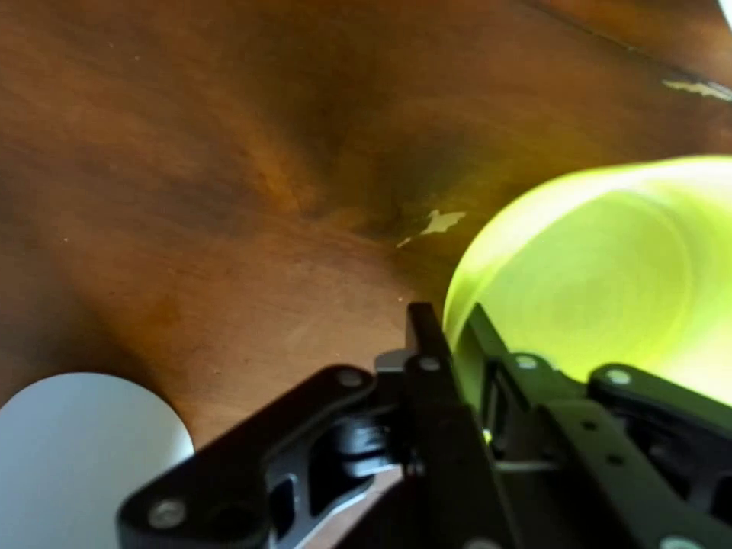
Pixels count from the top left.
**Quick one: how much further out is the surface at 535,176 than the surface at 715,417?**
Taking the surface at 715,417 as the reference, the surface at 535,176 is farther away by 7.2 centimetres.

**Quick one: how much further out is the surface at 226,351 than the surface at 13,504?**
Taking the surface at 13,504 as the reference, the surface at 226,351 is farther away by 6.0 centimetres.

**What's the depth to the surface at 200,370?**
The surface at 200,370 has a depth from the camera of 19.2 centimetres.

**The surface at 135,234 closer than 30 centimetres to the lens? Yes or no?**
yes

